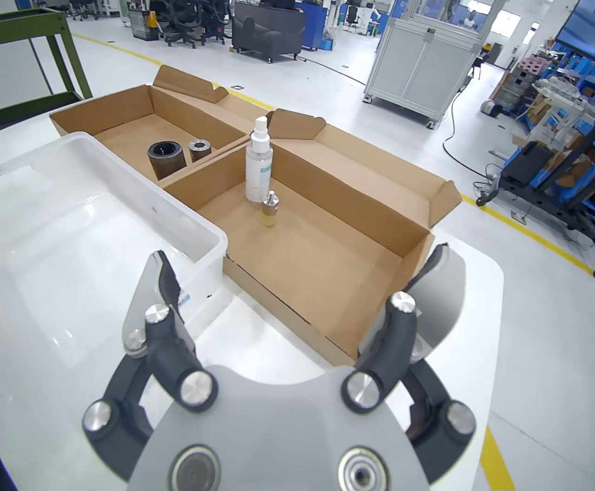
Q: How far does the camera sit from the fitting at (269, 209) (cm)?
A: 33.8 centimeters
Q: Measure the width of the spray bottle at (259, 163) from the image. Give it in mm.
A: 39 millimeters
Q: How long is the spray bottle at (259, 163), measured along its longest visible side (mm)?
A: 138 millimeters
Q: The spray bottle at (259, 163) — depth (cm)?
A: 32.3 centimeters
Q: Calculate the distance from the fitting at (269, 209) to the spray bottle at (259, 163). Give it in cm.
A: 6.9 centimeters
